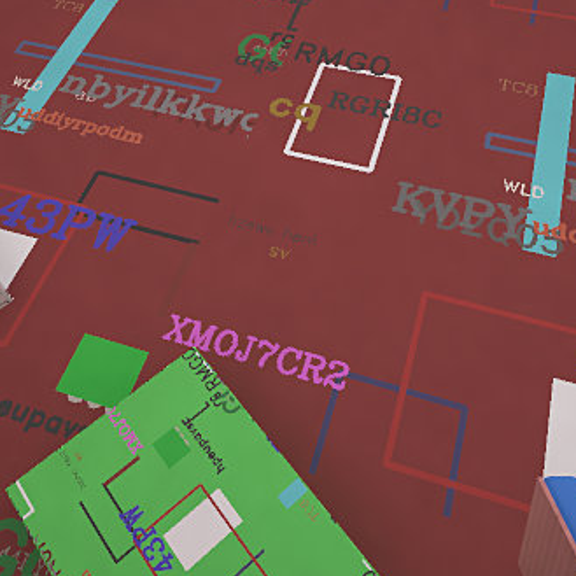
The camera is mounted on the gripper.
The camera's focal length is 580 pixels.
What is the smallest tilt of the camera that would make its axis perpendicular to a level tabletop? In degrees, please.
27
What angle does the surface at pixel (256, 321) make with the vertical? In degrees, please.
90
